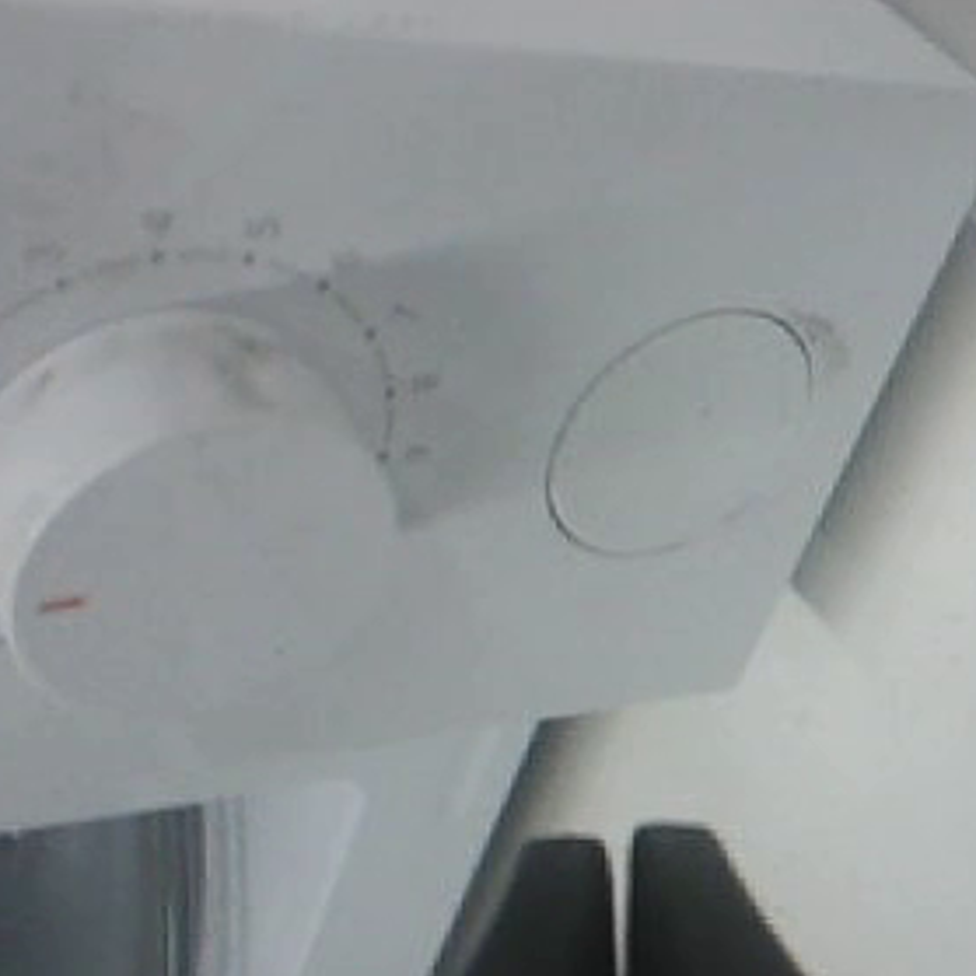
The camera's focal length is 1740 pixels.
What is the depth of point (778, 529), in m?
0.21
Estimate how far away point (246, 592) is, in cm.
15.6
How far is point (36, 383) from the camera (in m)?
0.15
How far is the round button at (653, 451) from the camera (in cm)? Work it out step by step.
Real size: about 3.2 cm
Opposite edges: (553, 514), (805, 357)
Size in the image = sqrt((805 - 553)^2 + (514 - 357)^2) = 297 px
Depth = focal length * real size / size in the image = 1740 * 3.2 / 297 = 18.7 cm
